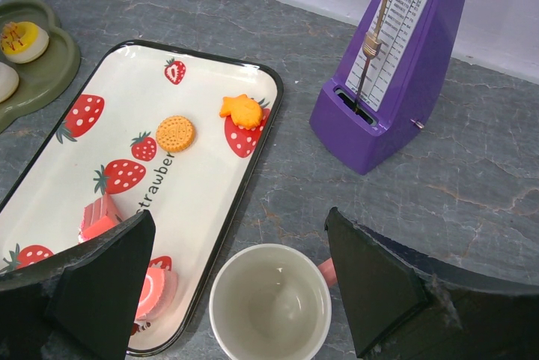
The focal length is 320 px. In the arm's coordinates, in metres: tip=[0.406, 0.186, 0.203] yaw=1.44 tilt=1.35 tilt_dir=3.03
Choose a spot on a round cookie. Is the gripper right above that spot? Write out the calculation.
Round cookie: pixel (175, 130)
Spot straight below the gripper: (254, 263)
Gap right in the picture ≈ -0.099 m
Gap up in the picture ≈ 0.178 m
Picture right, in the arm's axes = (cos(yaw), sin(yaw)) = (cos(1.44), sin(1.44)) = (0.130, 0.991)
Picture up, in the arm's axes = (-sin(yaw), cos(yaw)) = (-0.991, 0.130)
Move = gap right * picture right + gap up * picture up = -0.099 * (0.130, 0.991) + 0.178 * (-0.991, 0.130) = (-0.189, -0.075) m
Goal = tip + move = (0.406, 0.186) + (-0.189, -0.075) = (0.217, 0.111) m
Length of the move = sqrt((-0.189)^2 + (-0.075)^2) = 0.203 m
Lined up (within 0.02 m)? 0.203 >= 0.02, so no
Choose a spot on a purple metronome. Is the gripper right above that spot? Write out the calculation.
Purple metronome: pixel (395, 59)
Spot straight below the gripper: (254, 263)
Gap right in the picture ≈ 0.117 m
Gap up in the picture ≈ 0.147 m
Picture right, in the arm's axes = (cos(yaw), sin(yaw)) = (cos(1.44), sin(1.44)) = (0.130, 0.991)
Picture up, in the arm's axes = (-sin(yaw), cos(yaw)) = (-0.991, 0.130)
Move = gap right * picture right + gap up * picture up = 0.117 * (0.130, 0.991) + 0.147 * (-0.991, 0.130) = (-0.130, 0.135) m
Goal = tip + move = (0.406, 0.186) + (-0.130, 0.135) = (0.276, 0.321) m
Length of the move = sqrt((-0.130)^2 + 0.135^2) = 0.187 m
Lined up (within 0.02 m)? 0.187 >= 0.02, so no
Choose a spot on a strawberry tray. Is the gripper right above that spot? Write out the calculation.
Strawberry tray: pixel (155, 82)
Spot straight below the gripper: (254, 263)
Gap right in the picture ≈ -0.138 m
Gap up in the picture ≈ 0.265 m
Picture right, in the arm's axes = (cos(yaw), sin(yaw)) = (cos(1.44), sin(1.44)) = (0.130, 0.991)
Picture up, in the arm's axes = (-sin(yaw), cos(yaw)) = (-0.991, 0.130)
Move = gap right * picture right + gap up * picture up = -0.138 * (0.130, 0.991) + 0.265 * (-0.991, 0.130) = (-0.281, -0.102) m
Goal = tip + move = (0.406, 0.186) + (-0.281, -0.102) = (0.125, 0.084) m
Length of the move = sqrt((-0.281)^2 + (-0.102)^2) = 0.299 m
Lined up (within 0.02 m)? 0.299 >= 0.02, so no
